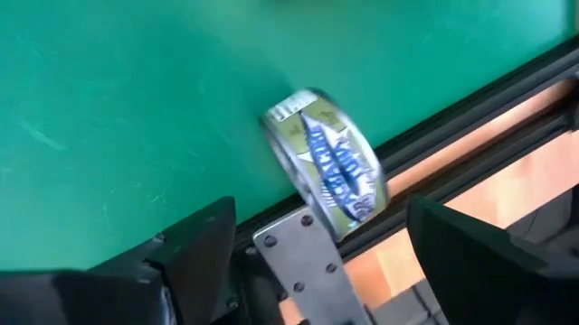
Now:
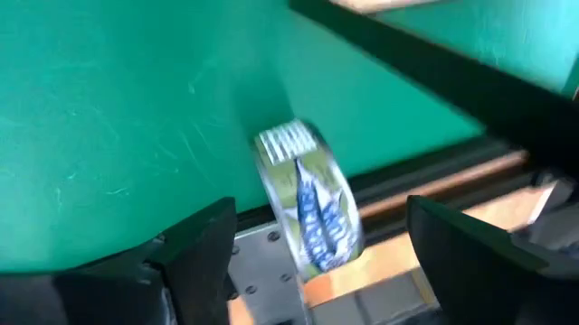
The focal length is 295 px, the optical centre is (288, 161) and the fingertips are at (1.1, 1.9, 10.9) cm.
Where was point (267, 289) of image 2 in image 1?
[315, 284]
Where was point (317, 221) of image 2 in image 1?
[332, 160]
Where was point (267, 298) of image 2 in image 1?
[317, 296]
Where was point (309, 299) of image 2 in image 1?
[365, 295]
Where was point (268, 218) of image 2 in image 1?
[299, 204]
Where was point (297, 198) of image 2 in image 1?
[307, 142]
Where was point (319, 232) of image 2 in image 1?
[337, 171]
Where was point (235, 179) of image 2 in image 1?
[260, 171]
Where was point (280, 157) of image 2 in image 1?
[285, 115]
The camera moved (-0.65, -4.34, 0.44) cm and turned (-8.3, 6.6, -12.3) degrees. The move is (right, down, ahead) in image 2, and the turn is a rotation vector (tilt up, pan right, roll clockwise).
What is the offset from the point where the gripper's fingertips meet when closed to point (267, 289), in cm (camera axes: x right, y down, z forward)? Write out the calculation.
Match in image 1: (315, 284)
Lens distortion: small
Without the rotation = (315, 284) rotated by (8.3, -6.6, 12.3) degrees = (260, 236)
Disparity in y = 236 - 289 = -53 px
Pixels from centre = 236 - 161 = 75 px
Depth = (focal length * move down - pixels from centre * move ahead) / disparity = (295 * (-4.34) - 75 * 0.44) / (-53) = (-1280.3 - 33) / (-53) = -1313.3 / (-53) = 24.8 cm
Right of the camera = (x - centre x) * depth / focal length = (267 - 288) * 24.8 / 295 = -1.8 cm
Down from the camera = (y - centre y) * depth / focal length = (289 - 161) * 24.8 / 295 = 10.8 cm
From the fingertips = (right, down, depth) - fingertips = (-1.8, 10.8, 24.8) - (1.1, 1.9, 10.9) = (-2.9, 8.9, 13.9) cm
Would the fingertips close on that exact spot? no
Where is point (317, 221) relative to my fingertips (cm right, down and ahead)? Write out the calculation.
Match in image 1: (332, 160)
Lens distortion: small
Without the rotation = (332, 160) rotated by (8.3, -6.6, 12.3) degrees = (302, 123)
Disparity in y = 123 - 221 = -98 px
Pixels from centre = 123 - 161 = -38 px
Depth = (focal length * move down - pixels from centre * move ahead) / disparity = (295 * (-4.34) - (-38) * 0.44) / (-98) = (-1280.3 - (-16.72)) / (-98) = -1263.58 / (-98) = 12.9 cm
Right of the camera = (x - centre x) * depth / focal length = (317 - 288) * 12.9 / 295 = 1.3 cm
Down from the camera = (y - centre y) * depth / focal length = (221 - 161) * 12.9 / 295 = 2.6 cm
From the fingertips = (right, down, depth) - fingertips = (1.3, 2.6, 12.9) - (1.1, 1.9, 10.9) = (0.2, 0.7, 2.0) cm
Would the fingertips close on that exact spot? no
